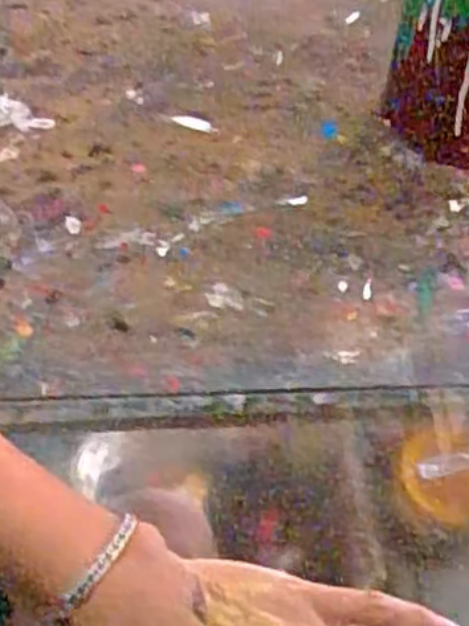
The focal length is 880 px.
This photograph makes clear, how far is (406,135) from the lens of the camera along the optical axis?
58.5 centimetres

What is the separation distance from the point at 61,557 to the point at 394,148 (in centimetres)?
35.4

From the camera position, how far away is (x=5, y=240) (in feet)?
1.75

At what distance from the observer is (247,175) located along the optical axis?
576mm

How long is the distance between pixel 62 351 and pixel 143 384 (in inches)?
1.98

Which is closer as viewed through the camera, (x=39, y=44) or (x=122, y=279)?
(x=122, y=279)

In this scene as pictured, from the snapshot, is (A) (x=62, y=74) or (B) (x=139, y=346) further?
(A) (x=62, y=74)

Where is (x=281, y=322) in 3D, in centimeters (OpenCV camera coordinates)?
(2.7, 0.5, 51.2)

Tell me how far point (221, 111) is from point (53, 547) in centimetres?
34.4

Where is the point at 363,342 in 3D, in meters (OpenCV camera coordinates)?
(0.073, 0.016, 0.501)

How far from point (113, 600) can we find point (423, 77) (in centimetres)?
36.2

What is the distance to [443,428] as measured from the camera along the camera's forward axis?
0.48m

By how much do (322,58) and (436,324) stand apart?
24.5 cm

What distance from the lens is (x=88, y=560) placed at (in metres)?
0.37

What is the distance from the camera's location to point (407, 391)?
1.587ft

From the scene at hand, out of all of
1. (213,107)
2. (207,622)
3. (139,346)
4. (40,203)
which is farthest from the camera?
(213,107)

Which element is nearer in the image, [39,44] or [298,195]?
[298,195]

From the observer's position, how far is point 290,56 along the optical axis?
0.64 meters

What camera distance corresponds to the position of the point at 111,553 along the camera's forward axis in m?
0.37

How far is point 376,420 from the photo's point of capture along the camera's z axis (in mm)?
481

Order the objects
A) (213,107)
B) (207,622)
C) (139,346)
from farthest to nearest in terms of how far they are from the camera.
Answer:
1. (213,107)
2. (139,346)
3. (207,622)

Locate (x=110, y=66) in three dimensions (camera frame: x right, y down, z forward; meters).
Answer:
(-0.091, -0.181, 0.632)

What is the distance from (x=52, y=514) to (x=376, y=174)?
0.32 meters
